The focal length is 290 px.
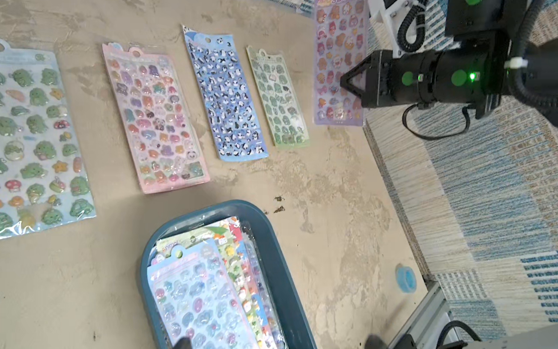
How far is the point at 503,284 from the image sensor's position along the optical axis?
61.5 cm

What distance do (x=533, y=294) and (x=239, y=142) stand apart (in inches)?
26.11

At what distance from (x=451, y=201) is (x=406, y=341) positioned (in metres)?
0.31

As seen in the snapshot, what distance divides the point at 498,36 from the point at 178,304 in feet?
1.35

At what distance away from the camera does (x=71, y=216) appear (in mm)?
289

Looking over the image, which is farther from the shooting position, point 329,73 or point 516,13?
point 329,73

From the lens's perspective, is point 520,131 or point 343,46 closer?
point 343,46

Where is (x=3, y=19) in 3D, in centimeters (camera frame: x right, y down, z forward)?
(-29.6, -15.5, 31.5)

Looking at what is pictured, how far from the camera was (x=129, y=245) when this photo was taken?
315mm

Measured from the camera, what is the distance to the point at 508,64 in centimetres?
27.5

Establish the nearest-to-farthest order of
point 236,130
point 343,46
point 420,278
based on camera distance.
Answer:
point 343,46
point 236,130
point 420,278

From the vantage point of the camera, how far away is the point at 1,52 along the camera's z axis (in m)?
0.30

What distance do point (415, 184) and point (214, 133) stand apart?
530 mm

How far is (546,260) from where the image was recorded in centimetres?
55.8

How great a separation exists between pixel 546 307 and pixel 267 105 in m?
0.68

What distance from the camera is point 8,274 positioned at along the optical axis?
0.819 feet

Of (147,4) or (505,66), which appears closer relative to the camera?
(505,66)

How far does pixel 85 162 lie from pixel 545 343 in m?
0.57

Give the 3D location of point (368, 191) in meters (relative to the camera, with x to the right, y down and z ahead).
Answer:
(0.203, 0.036, 0.653)

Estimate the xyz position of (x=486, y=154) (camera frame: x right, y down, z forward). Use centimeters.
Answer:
(44.0, -3.8, 60.6)

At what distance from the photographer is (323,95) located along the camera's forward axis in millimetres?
383

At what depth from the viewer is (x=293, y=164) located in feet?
1.71

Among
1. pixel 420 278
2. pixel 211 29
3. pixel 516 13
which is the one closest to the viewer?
pixel 516 13
